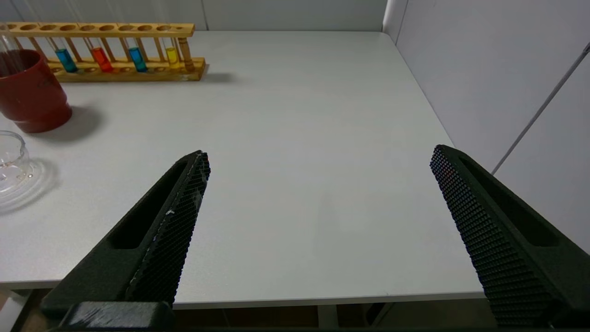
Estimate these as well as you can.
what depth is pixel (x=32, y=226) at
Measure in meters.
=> Approximately 0.323 m.
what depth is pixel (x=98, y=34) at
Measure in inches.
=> Roughly 18.1 in.
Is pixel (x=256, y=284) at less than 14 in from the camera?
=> yep
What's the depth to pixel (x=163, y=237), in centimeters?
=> 8.4 cm.
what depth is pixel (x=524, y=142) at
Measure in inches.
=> Pixel (x=524, y=142) sits about 12.2 in away.
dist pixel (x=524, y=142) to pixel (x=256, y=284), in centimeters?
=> Roughly 30.8 cm in a straight line.
